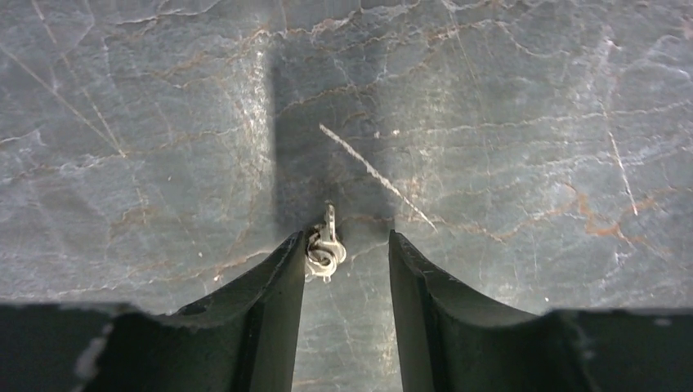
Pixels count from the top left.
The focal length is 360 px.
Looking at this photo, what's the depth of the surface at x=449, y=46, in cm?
11.8
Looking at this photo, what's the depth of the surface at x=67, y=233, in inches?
5.7
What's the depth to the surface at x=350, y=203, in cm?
14.6
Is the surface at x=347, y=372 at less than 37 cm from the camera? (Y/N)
Y
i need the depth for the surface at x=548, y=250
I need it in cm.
16.3
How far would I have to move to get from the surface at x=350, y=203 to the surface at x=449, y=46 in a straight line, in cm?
6.9
